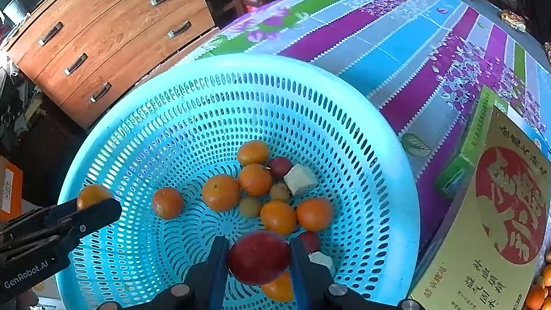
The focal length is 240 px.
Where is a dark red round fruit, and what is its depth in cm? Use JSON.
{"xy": [260, 255], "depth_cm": 10.8}
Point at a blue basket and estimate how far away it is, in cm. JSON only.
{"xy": [180, 129], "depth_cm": 30.8}
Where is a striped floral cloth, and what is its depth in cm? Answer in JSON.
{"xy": [412, 46], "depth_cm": 35.6}
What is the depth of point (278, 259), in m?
0.110
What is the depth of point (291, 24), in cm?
42.5
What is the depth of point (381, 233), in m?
0.173
